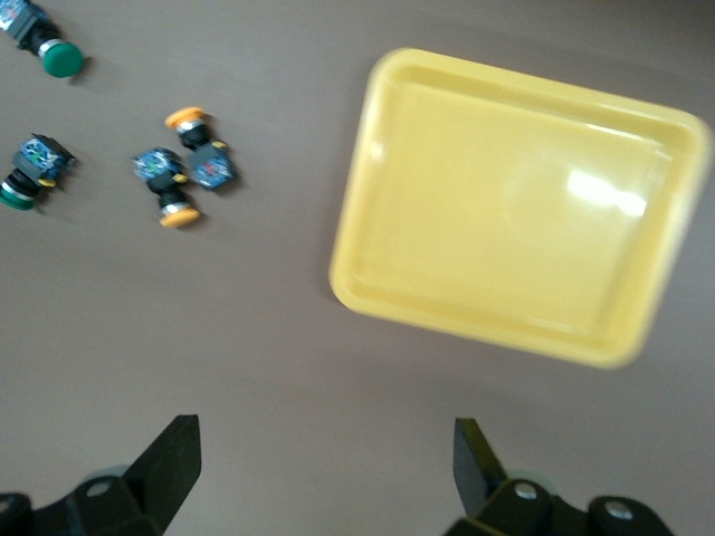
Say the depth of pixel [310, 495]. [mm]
~535mm
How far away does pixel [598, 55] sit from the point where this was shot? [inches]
~16.8in
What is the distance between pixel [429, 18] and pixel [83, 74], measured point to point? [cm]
~36.4cm
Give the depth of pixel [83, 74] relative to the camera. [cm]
~45.1cm
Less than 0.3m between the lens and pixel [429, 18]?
Nope
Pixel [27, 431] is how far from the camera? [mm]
~534mm
